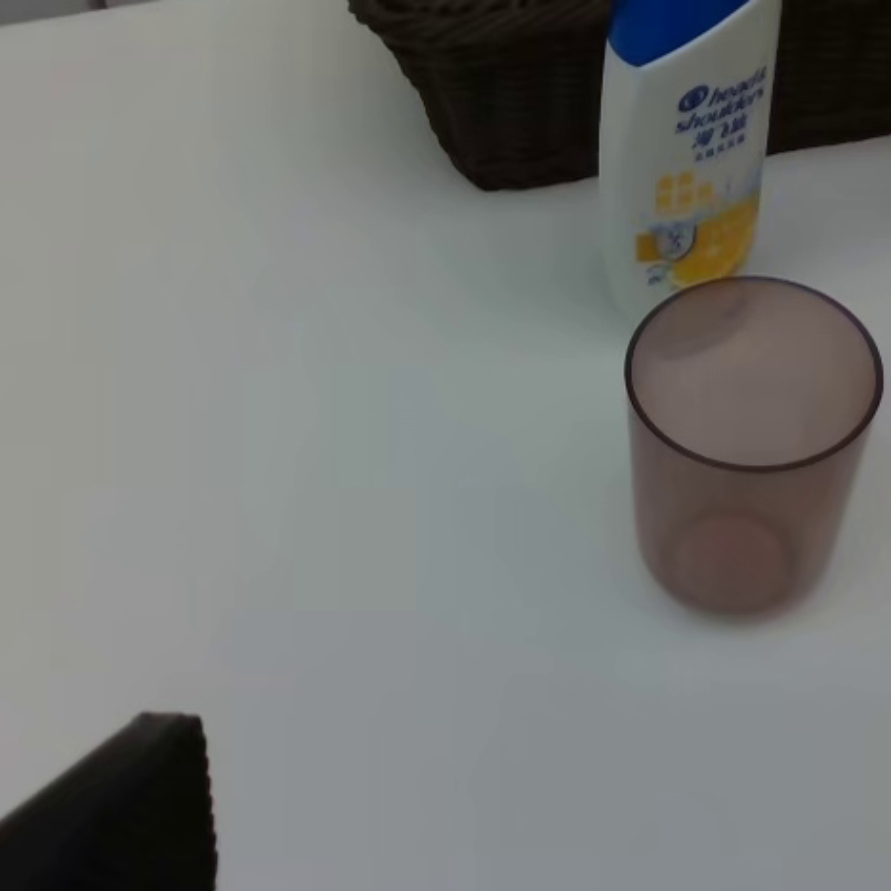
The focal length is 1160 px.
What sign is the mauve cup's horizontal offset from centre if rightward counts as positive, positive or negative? positive
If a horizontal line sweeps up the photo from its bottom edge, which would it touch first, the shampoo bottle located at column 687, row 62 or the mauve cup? the mauve cup
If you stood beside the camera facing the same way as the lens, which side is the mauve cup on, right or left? right
